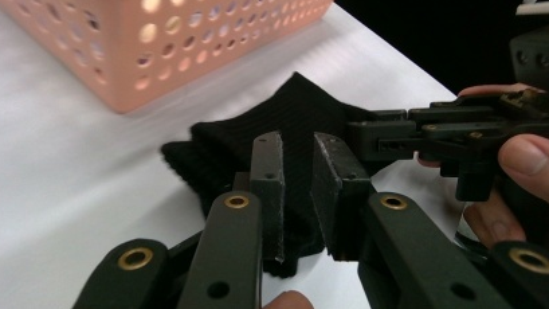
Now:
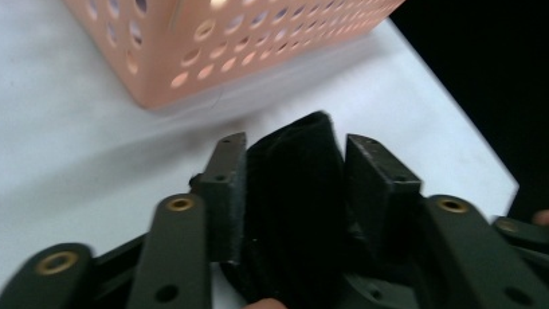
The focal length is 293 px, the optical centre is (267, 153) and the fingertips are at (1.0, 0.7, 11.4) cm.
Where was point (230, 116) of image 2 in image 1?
[197, 108]
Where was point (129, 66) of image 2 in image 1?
[99, 80]
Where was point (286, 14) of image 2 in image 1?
[220, 11]
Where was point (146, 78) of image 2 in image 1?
[114, 86]
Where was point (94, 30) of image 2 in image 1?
[65, 57]
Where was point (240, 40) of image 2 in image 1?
[186, 41]
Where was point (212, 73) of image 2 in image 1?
[171, 73]
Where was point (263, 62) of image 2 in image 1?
[219, 58]
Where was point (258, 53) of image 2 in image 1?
[209, 50]
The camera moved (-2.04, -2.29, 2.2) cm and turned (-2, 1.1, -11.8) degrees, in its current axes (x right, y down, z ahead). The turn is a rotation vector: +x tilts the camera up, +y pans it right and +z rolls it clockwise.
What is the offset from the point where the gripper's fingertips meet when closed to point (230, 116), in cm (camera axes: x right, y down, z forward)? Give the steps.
Same point in image 1: (197, 108)
Lens distortion: small
Corrected for the turn = (197, 108) rotated by (2, -1.1, 11.8) degrees = (202, 83)
Shift in y = 83 - 116 = -33 px
Pixels from centre = 83 - 153 = -70 px
Depth = (focal length * move down - pixels from centre * move ahead) / shift = (293 * (-2.29) - (-70) * 2.2) / (-33) = (-670.97 - (-154)) / (-33) = -516.97 / (-33) = 15.7 cm
Right of the camera = (x - centre x) * depth / focal length = (230 - 267) * 15.7 / 293 = -2.0 cm
Down from the camera = (y - centre y) * depth / focal length = (116 - 153) * 15.7 / 293 = -2.0 cm
From the fingertips = (right, down, depth) - fingertips = (-2.0, -2.0, 15.7) - (1.0, 0.7, 11.4) = (-3.0, -2.7, 4.3) cm
Is that point where the fingertips would close? no
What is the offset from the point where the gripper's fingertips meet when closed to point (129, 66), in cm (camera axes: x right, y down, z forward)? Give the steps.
Same point in image 1: (99, 80)
Lens distortion: small
Corrected for the turn = (99, 80) rotated by (2, -1.1, 11.8) degrees = (110, 34)
Shift in y = 34 - 66 = -32 px
Pixels from centre = 34 - 153 = -119 px
Depth = (focal length * move down - pixels from centre * move ahead) / shift = (293 * (-2.29) - (-119) * 2.2) / (-32) = (-670.97 - (-261.8)) / (-32) = -409.17 / (-32) = 12.8 cm
Right of the camera = (x - centre x) * depth / focal length = (129 - 267) * 12.8 / 293 = -6.0 cm
Down from the camera = (y - centre y) * depth / focal length = (66 - 153) * 12.8 / 293 = -3.8 cm
From the fingertips = (right, down, depth) - fingertips = (-6.0, -3.8, 12.8) - (1.0, 0.7, 11.4) = (-7.0, -4.5, 1.4) cm
Is that point where the fingertips would close? no
